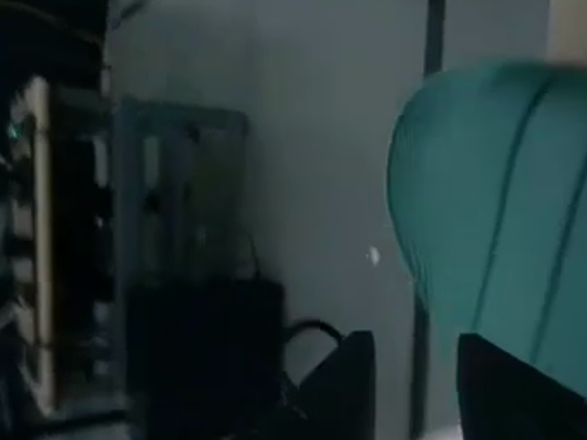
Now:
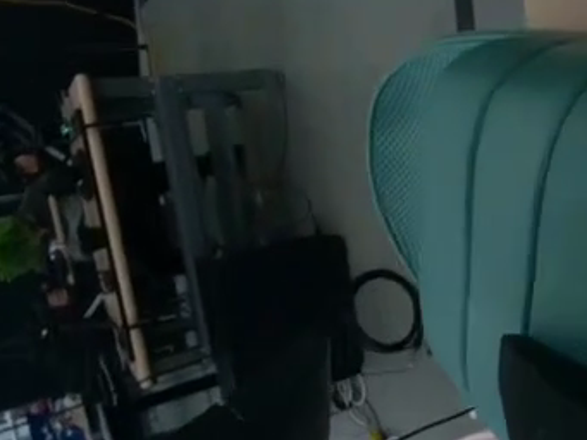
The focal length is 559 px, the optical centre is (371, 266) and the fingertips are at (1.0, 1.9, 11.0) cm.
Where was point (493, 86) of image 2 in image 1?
[532, 100]
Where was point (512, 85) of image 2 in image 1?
[550, 100]
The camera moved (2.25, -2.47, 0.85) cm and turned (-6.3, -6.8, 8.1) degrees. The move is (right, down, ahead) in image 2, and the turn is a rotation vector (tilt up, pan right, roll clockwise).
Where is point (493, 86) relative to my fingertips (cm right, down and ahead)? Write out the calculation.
Match in image 1: (532, 100)
Lens distortion: small
Without the rotation = (532, 100) rotated by (6.3, 6.8, -8.1) degrees = (583, -6)
Shift in y = -6 − 86 = -92 px
Pixels from centre = -6 − 266 = -272 px
Depth = (focal length × move down − pixels from centre × move ahead) ÷ shift = (559 × (-2.47) − (-272) × 0.85) ÷ (-92) = (-1380.73 − (-231.2)) ÷ (-92) = -1149.53 ÷ (-92) = 12.5 cm
Right of the camera = (x − centre x) × depth ÷ focal length = (493 − 371) × 12.5 ÷ 559 = 2.7 cm
Down from the camera = (y − centre y) × depth ÷ focal length = (86 − 266) × 12.5 ÷ 559 = -4.0 cm
Offset = (right, down, depth) − fingertips = (2.7, -4.0, 12.5) − (1.0, 1.9, 11.0) = (1.7, -5.9, 1.5) cm
Between the fingers? no
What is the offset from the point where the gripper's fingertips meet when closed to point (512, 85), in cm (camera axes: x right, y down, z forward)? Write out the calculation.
Match in image 1: (550, 100)
Lens distortion: small
Without the rotation = (550, 100) rotated by (6.3, 6.8, -8.1) degrees = (603, -10)
Shift in y = -10 − 85 = -95 px
Pixels from centre = -10 − 266 = -276 px
Depth = (focal length × move down − pixels from centre × move ahead) ÷ shift = (559 × (-2.47) − (-276) × 0.85) ÷ (-95) = (-1380.73 − (-234.6)) ÷ (-95) = -1146.13 ÷ (-95) = 12.1 cm
Right of the camera = (x − centre x) × depth ÷ focal length = (512 − 371) × 12.1 ÷ 559 = 3.1 cm
Down from the camera = (y − centre y) × depth ÷ focal length = (85 − 266) × 12.1 ÷ 559 = -3.9 cm
Offset = (right, down, depth) − fingertips = (3.1, -3.9, 12.1) − (1.0, 1.9, 11.0) = (2.1, -5.8, 1.1) cm
Between the fingers? no
